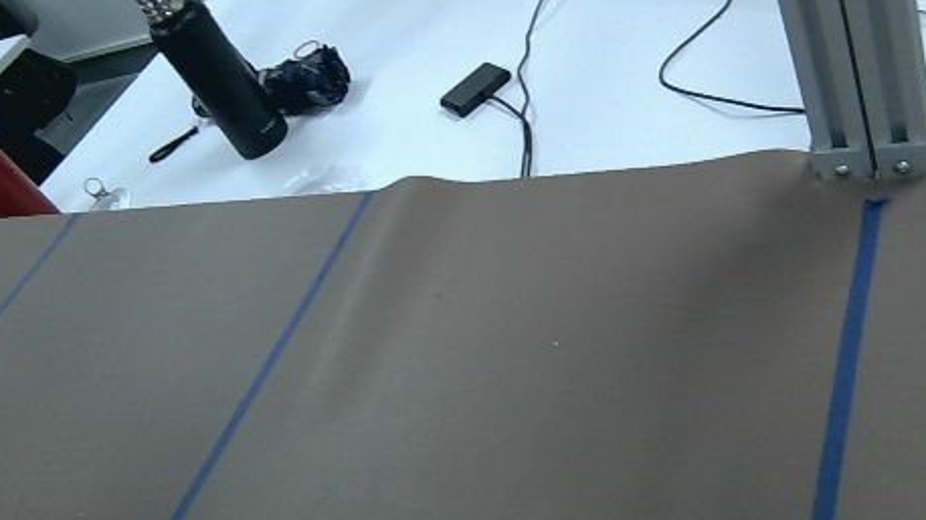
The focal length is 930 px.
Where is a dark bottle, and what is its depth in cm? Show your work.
Position in the image: (191, 37)
Opposite edges: (185, 80), (230, 45)
Size in the image = √((230 − 185)² + (80 − 45)²) = 57 px
Real size ≈ 6.4 cm
Depth = focal length × real size ÷ size in the image = 930 × 6.4 ÷ 57 = 104.4 cm
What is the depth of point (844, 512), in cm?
42.1
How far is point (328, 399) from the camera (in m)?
0.621
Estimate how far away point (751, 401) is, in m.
0.481
